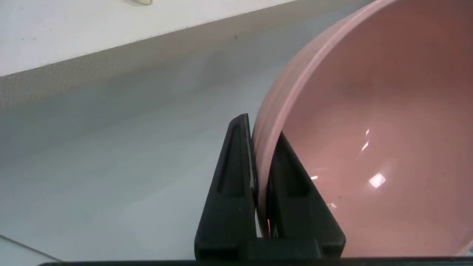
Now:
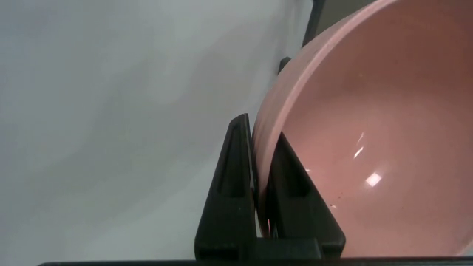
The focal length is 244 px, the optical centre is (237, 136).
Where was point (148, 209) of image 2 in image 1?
[200, 200]
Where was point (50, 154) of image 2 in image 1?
[171, 165]
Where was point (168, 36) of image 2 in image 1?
[232, 113]
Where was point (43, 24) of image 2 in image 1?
[189, 116]
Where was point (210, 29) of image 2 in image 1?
[253, 107]
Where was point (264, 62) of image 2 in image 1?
hidden
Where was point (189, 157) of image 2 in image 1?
hidden
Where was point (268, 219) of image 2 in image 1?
on the gripper
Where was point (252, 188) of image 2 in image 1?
on the gripper
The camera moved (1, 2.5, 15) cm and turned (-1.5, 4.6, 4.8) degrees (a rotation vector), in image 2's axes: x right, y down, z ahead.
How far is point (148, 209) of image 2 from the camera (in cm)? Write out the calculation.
In image 1: (200, 200)
Lens distortion: small
With the camera's turn undone = (200, 200) rotated by (1.5, -4.6, -4.8) degrees = (185, 198)
Parallax in x = 185 - 148 = 37 px
Pixels from centre = 185 - 237 = -52 px
Depth = (focal length · move right - pixels from centre · move ahead) / parallax = (244 · 1 - (-52) · 15) / 37 = (244 - (-780)) / 37 = 1024 / 37 = 27.7 cm
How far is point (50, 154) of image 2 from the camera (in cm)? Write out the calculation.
In image 1: (171, 165)
Lens distortion: small
With the camera's turn undone = (171, 165) rotated by (1.5, -4.6, -4.8) degrees = (152, 166)
Parallax in x = 152 - 50 = 102 px
Pixels from centre = 152 - 237 = -85 px
Depth = (focal length · move right - pixels from centre · move ahead) / parallax = (244 · 1 - (-85) · 15) / 102 = (244 - (-1275)) / 102 = 1519 / 102 = 14.9 cm
